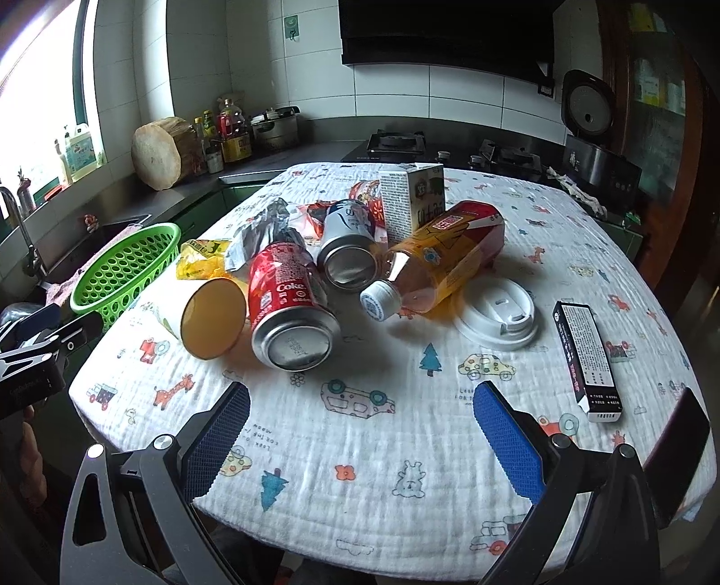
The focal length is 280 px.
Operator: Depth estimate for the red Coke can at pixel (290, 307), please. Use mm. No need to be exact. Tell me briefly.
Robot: 173 mm from the camera.
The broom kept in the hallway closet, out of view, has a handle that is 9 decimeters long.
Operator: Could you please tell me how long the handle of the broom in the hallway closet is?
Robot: The broom's handle is 9 decimeters long.
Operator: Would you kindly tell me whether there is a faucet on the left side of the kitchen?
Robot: Yes, there is a faucet by the sink on the left.
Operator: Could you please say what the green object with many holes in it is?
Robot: It is a plastic basket.
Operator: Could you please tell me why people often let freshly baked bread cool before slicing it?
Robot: Letting bread cool helps the inside set, so it slices cleanly instead of turning gummy.
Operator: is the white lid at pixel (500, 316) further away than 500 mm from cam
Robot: nope
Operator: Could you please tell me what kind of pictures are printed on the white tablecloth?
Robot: The tablecloth is printed with small cartoon pictures such as vehicles, trees and animals.
